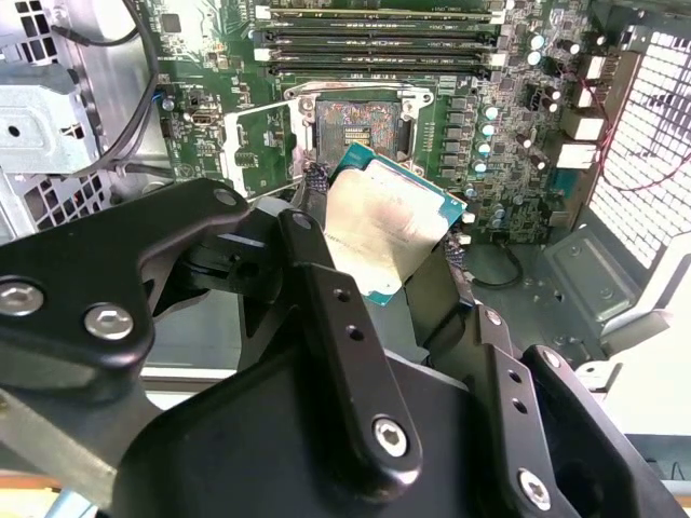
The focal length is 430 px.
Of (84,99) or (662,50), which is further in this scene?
(84,99)

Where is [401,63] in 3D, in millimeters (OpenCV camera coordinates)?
(38, -128, 281)

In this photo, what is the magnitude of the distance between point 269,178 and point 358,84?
0.098 m

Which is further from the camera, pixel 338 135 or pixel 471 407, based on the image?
pixel 338 135

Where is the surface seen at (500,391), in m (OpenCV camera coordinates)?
(0.031, 0.027, 0.085)

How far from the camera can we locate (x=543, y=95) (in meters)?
0.289

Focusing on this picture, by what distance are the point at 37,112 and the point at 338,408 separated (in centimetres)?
24.8

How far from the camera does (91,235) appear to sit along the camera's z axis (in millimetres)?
74

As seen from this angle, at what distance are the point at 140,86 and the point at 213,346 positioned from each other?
19.8 centimetres

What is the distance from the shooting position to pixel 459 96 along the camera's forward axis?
29.1cm

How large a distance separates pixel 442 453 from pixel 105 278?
62 mm

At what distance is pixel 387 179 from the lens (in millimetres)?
137

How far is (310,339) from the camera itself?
7.9cm

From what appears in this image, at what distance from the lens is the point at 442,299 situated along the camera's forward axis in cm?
13.4

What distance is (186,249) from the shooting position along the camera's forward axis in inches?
3.83

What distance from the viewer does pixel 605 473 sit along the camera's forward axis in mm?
84

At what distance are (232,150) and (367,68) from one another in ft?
0.343

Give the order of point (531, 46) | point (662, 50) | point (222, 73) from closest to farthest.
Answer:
point (662, 50), point (531, 46), point (222, 73)

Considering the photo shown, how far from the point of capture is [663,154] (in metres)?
0.229

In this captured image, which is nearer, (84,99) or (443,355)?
(443,355)

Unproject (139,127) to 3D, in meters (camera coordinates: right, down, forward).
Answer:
(-0.128, -0.081, 0.268)

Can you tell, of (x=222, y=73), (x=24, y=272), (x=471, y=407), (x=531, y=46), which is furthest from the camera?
(x=222, y=73)

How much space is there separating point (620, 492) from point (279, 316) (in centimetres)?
7.4
